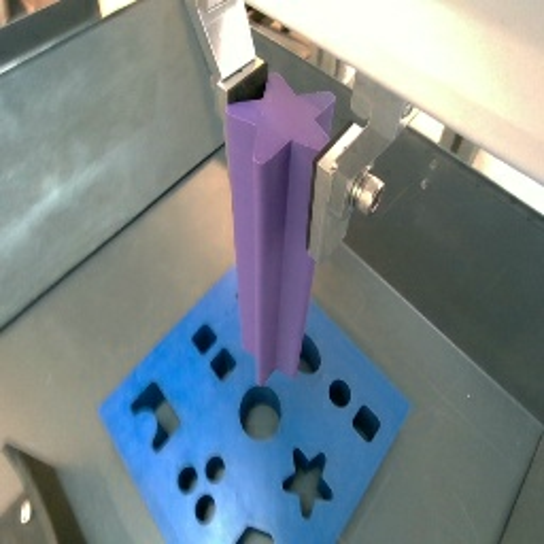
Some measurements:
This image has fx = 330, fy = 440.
The point at (324, 504) — depth? Use a full sentence. The point at (324, 504) appears at a camera distance of 0.294 m.
If you stretched a string from the blue block @ (366, 406) straight to the point at (183, 287), how long would it be? Use a full sentence. The blue block @ (366, 406) and the point at (183, 287) are 0.259 m apart.
How far off is the blue block @ (366, 406) from whoever took this picture? Use a full sentence. From the lens, the blue block @ (366, 406) is about 0.331 m away.
Between the point at (245, 149) and the peg @ (273, 258), what's the distance? Use a full sentence. Measured in 3D, the distance from the point at (245, 149) to the peg @ (273, 258) is 0.040 m.
Give the depth of the peg @ (273, 258) relative to the camera. Tell me briefly. The peg @ (273, 258) sits 0.155 m from the camera.
From the camera, how far is the point at (491, 345)? Use a full sentence. From where the picture was taken, the point at (491, 345) is about 0.372 m away.
Calculate the distance from the point at (324, 504) to the point at (35, 438). Use a full sentence. The point at (35, 438) lies at a distance from the point at (324, 504) of about 0.322 m.
How far would I have to move to get from the point at (491, 345) to the point at (60, 394) in a straight line? Use a full sentence. Measured point to point, the point at (491, 345) and the point at (60, 394) are 0.504 m apart.
